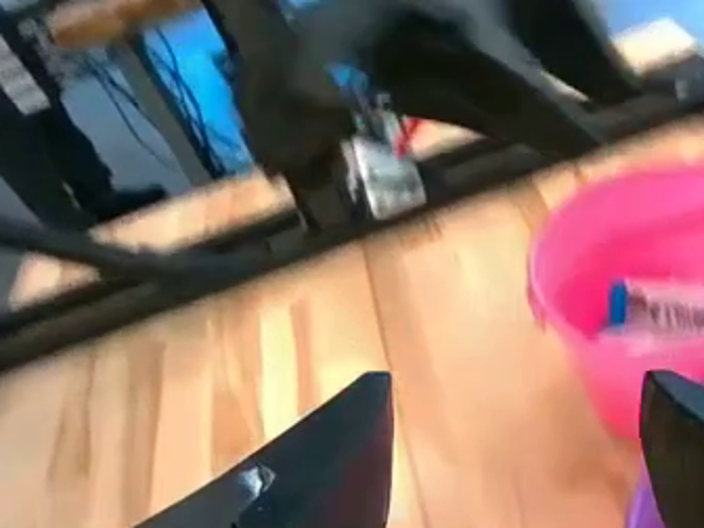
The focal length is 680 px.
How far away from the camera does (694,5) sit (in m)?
2.416

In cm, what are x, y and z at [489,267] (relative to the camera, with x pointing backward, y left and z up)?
(-54.2, -11.2, -0.2)

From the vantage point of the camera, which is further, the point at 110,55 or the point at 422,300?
the point at 110,55

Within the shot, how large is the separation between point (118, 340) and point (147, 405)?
10.3 centimetres

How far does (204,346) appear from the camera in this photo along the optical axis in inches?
23.77

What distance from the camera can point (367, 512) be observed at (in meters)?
0.085

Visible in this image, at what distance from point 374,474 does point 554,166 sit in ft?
1.832

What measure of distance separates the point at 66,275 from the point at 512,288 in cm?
47.3

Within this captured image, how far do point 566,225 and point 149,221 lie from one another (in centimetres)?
52.7

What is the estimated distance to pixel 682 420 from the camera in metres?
0.085

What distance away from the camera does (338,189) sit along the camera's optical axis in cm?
60.8

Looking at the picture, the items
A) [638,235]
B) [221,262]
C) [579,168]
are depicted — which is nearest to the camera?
[638,235]

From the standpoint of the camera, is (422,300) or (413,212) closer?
(422,300)

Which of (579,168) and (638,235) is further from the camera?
(579,168)

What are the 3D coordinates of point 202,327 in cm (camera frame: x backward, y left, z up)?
(-62.2, 12.6, -5.6)

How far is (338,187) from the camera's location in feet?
1.998

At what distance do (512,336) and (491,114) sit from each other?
286 mm

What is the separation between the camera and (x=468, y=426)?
0.440 metres

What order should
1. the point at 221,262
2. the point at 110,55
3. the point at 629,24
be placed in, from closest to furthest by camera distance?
the point at 221,262, the point at 110,55, the point at 629,24

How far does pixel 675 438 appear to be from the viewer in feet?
0.283

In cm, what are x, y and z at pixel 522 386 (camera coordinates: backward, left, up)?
(-44.5, -11.5, -8.2)

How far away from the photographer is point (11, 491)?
560mm

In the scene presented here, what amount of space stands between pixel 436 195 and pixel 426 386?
20.2cm
